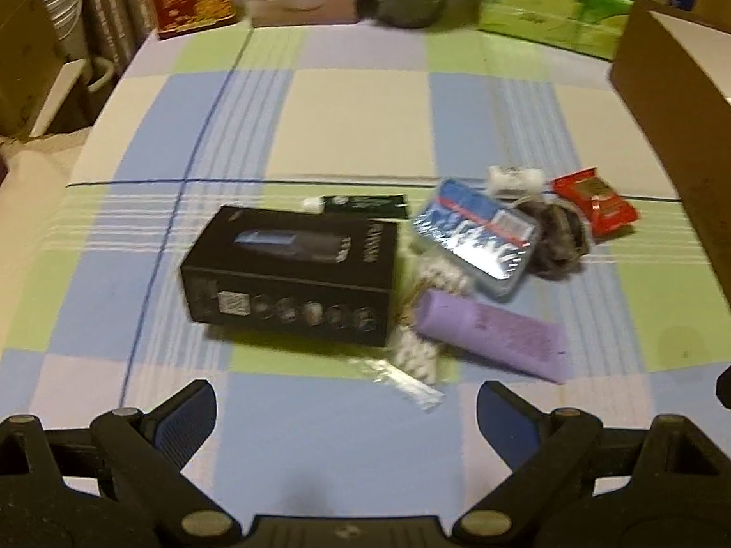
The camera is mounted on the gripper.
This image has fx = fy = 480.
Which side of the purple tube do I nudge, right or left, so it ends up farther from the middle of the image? left
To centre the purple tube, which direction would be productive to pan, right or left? right
